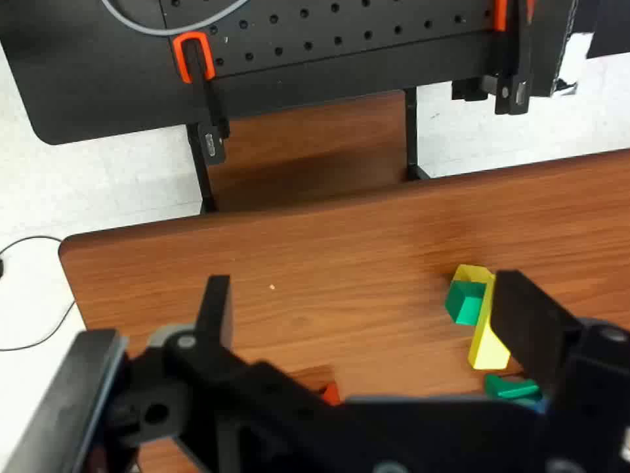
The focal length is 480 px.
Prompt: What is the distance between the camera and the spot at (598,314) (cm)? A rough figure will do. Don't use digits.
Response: Fifty-four centimetres

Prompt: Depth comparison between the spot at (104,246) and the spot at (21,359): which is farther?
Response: The spot at (21,359)

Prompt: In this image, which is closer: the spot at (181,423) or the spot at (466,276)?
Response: The spot at (181,423)

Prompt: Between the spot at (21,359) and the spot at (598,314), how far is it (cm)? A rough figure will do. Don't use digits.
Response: One hundred forty-nine centimetres

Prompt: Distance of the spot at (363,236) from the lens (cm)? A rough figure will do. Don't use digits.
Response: Forty-six centimetres

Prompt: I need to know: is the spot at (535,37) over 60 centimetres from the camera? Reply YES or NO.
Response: NO

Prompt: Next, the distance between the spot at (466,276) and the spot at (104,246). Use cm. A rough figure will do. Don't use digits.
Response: Thirty-five centimetres

